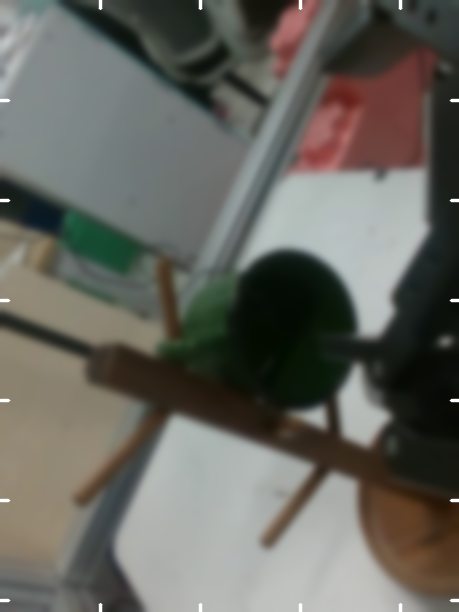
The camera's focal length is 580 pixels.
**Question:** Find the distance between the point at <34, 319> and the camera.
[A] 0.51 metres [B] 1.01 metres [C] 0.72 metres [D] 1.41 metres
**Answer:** B

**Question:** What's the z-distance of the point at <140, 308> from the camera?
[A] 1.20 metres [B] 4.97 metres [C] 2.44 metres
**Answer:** A

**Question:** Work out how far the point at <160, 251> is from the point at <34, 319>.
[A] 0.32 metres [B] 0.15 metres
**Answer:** A

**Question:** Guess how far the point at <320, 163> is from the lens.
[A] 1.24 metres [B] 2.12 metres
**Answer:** A

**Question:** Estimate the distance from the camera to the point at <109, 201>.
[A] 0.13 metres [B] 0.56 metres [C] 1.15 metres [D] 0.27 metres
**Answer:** C

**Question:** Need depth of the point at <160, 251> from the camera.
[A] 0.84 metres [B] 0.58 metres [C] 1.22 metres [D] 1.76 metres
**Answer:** C

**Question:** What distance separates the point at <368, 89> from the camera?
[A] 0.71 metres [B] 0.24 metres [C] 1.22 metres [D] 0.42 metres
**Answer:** C

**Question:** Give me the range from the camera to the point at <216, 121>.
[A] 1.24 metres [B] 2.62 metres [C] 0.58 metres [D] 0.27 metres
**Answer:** A

